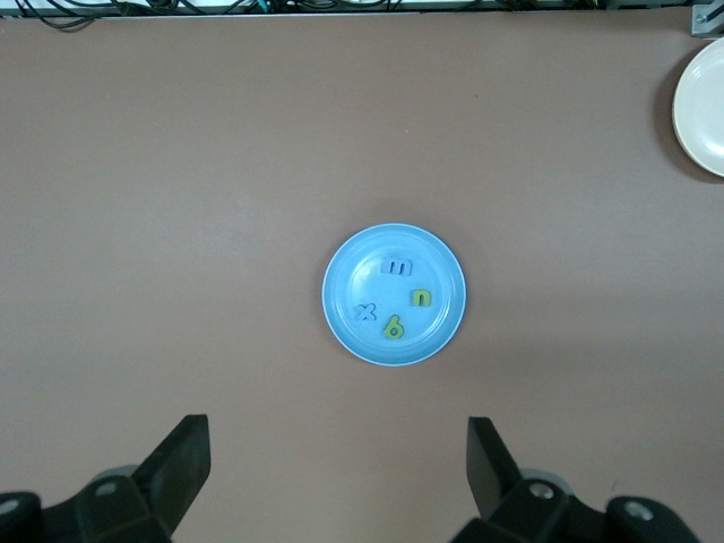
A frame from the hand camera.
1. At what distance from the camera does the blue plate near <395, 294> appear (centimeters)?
63.1 cm.
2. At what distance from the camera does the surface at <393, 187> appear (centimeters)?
63.3 cm.
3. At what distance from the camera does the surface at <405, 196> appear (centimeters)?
63.3 cm.
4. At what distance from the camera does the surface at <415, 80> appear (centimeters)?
62.9 cm.
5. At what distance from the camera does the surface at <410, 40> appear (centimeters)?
62.7 cm.
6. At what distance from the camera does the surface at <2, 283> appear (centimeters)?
64.6 cm.
